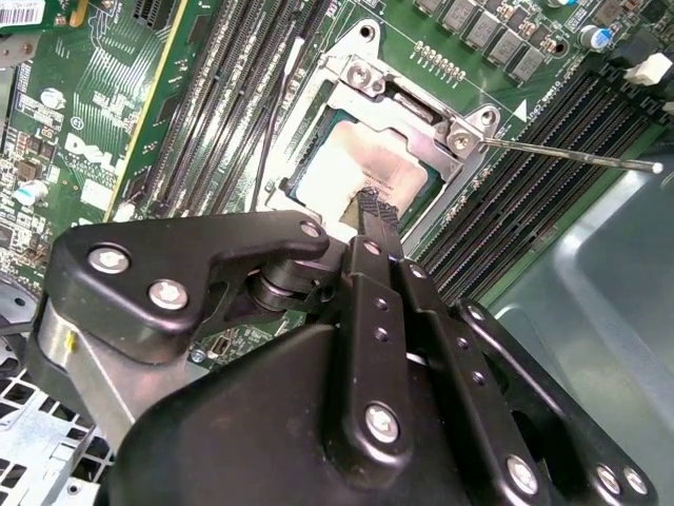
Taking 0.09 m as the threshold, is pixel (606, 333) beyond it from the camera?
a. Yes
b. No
a
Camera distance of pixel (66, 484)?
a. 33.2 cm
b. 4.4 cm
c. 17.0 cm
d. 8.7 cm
c
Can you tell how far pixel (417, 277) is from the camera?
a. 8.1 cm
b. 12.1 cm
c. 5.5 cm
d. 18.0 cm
b
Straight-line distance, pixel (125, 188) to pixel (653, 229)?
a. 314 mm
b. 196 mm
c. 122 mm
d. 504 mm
b
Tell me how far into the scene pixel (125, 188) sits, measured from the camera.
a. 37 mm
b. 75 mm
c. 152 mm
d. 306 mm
c
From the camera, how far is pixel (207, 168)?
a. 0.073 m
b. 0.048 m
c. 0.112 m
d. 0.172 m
d
